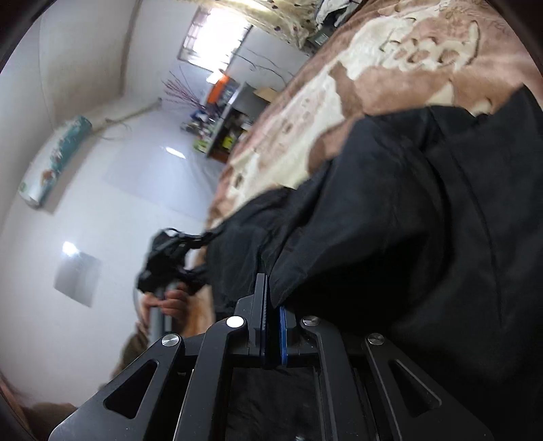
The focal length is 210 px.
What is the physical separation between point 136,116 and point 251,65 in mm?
1292

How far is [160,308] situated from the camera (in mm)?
261

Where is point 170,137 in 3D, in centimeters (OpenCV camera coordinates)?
(-99.7, -90.7, 178.5)

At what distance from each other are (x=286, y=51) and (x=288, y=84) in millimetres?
802

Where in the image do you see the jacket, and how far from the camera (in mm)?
(390, 237), 86 mm

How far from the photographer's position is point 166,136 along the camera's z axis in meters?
1.77

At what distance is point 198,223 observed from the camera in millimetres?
1691

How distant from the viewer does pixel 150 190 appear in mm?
1549

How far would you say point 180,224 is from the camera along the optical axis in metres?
1.61

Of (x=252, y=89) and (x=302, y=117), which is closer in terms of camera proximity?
(x=302, y=117)

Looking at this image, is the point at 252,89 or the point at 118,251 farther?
the point at 252,89

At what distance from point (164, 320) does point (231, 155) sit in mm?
1117

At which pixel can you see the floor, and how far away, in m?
[102,204], 1.284 m

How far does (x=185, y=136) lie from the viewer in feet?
6.16

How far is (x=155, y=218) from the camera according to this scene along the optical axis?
150.5 centimetres

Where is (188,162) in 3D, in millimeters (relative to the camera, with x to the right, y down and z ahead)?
(-773, -620, 1810)

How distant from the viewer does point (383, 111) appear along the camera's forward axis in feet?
0.84

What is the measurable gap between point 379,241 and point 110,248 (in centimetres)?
171.7

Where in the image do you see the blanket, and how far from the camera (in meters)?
(373, 78), 0.296 meters

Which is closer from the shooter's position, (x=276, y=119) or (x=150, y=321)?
(x=150, y=321)
